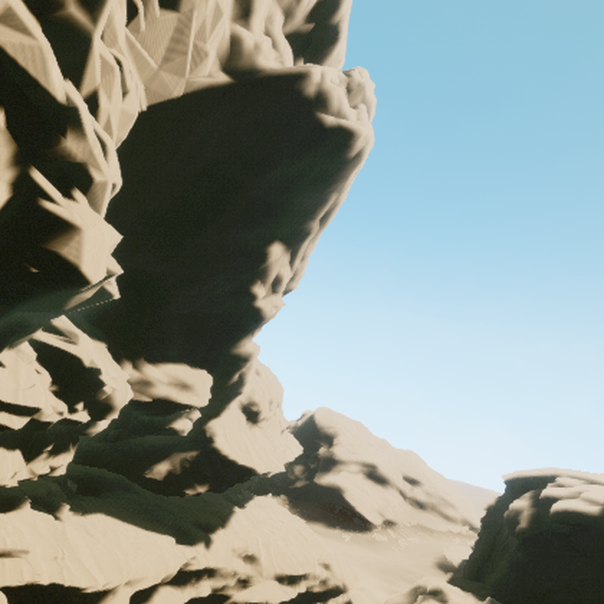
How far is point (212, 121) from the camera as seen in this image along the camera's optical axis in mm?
24360

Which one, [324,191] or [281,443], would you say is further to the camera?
[281,443]

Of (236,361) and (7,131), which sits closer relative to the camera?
(7,131)

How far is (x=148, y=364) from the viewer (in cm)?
2609

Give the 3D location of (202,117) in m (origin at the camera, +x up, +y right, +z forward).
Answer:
(8.85, -4.95, 23.68)

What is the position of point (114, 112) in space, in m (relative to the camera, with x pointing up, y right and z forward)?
(6.00, -6.12, 15.62)

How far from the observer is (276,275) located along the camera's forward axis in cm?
3405

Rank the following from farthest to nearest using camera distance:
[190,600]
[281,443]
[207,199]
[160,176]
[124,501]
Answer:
[281,443] → [124,501] → [190,600] → [207,199] → [160,176]

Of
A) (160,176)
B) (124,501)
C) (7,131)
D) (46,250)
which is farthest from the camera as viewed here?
(124,501)

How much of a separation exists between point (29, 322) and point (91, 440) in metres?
18.3

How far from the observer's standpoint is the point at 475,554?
3951cm

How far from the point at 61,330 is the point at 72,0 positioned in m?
10.8

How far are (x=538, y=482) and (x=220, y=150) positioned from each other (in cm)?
3497

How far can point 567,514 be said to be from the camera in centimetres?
2967

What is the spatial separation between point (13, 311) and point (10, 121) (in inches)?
170

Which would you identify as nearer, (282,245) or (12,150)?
(12,150)

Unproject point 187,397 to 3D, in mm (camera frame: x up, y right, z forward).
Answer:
(-5882, -6966, 27140)

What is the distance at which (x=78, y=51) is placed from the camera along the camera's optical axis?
13.1 m

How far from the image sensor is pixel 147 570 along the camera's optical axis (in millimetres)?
23471

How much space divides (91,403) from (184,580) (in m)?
15.8

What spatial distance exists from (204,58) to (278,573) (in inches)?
1355

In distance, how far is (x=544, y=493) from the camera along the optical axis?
32.5 m

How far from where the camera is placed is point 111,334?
82.9 feet
